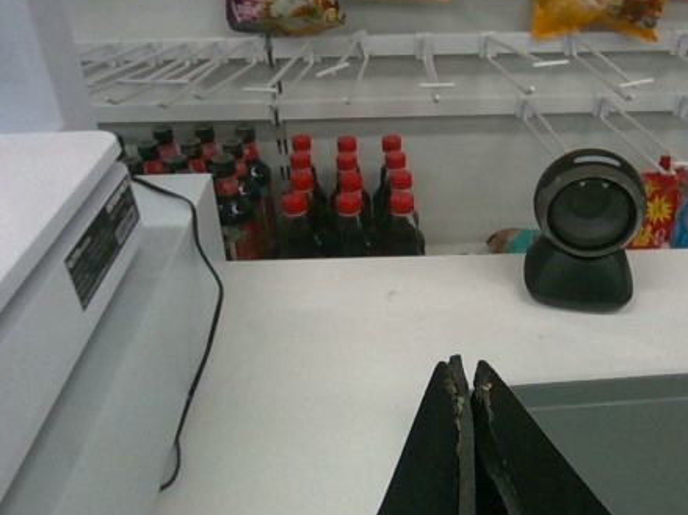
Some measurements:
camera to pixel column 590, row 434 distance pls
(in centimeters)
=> Somewhere near 42 cm.
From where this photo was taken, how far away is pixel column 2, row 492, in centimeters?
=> The depth is 26 cm.
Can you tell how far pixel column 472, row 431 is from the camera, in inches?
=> 3 in from the camera.
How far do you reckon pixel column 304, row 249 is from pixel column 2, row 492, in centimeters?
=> The distance is about 60 cm.
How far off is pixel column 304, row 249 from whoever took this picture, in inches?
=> 33 in or so.
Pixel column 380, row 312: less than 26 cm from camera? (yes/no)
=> no
